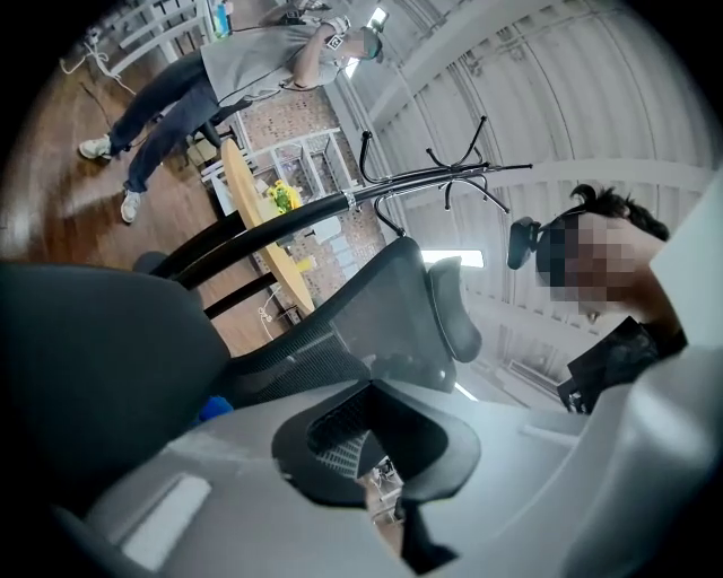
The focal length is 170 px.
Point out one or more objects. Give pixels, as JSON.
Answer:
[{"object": "mesh backrest", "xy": [338, 329]}]

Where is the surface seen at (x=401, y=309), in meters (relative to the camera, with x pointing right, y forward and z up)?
(0.075, 0.356, -0.036)

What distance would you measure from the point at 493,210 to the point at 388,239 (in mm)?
1631

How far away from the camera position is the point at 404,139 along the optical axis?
74.52 inches

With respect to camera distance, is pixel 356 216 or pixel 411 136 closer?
pixel 411 136

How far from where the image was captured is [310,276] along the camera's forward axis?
240.0 centimetres

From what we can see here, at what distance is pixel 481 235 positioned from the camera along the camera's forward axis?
1.706 meters

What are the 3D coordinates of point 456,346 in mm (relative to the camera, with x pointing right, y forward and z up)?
(259, 444, -152)

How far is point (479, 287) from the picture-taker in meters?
2.045

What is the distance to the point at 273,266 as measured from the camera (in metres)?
0.422

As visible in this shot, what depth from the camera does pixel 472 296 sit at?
7.167ft

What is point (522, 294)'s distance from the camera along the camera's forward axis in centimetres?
153.1

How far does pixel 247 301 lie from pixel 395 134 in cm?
299.4

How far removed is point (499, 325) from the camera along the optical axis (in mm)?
1931

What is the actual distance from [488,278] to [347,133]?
3.022 metres

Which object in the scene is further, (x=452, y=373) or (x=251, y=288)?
(x=251, y=288)

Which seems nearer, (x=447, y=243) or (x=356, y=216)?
(x=447, y=243)

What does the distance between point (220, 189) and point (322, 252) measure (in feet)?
5.030
